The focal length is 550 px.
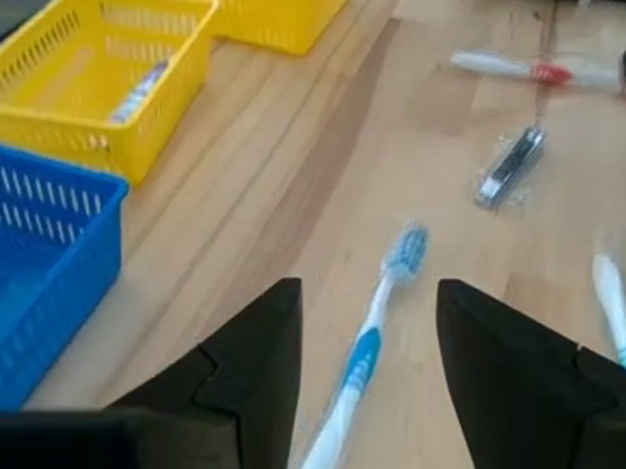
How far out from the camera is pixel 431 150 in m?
0.365

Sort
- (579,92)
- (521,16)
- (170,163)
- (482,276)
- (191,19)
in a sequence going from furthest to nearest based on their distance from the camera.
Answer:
(521,16)
(579,92)
(191,19)
(170,163)
(482,276)

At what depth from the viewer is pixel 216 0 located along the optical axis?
0.376m

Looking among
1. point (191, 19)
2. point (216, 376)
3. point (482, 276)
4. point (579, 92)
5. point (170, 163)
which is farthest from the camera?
point (579, 92)

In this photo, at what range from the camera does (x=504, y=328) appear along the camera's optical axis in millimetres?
81

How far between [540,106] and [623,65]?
108mm

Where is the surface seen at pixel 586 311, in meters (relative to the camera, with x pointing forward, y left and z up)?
(0.284, -0.142, -0.040)

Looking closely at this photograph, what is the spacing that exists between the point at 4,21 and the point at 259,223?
7.559 ft

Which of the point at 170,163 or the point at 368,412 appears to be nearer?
the point at 368,412

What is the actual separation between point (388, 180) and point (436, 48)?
17.1 cm

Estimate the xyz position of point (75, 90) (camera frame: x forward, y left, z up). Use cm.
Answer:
(39.3, 17.0, 10.3)

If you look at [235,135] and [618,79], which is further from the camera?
[618,79]

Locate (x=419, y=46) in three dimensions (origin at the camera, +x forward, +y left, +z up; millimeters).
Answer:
(453, -89, 157)

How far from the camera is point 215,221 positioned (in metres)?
0.320

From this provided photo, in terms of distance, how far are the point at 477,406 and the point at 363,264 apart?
0.708 feet

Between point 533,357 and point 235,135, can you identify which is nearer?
point 533,357

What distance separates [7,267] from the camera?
0.291 m

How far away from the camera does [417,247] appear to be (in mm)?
297

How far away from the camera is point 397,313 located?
281mm

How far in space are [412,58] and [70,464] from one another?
44.2cm

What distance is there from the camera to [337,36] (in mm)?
460

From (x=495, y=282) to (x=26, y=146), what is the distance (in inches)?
10.81

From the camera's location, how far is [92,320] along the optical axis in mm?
275
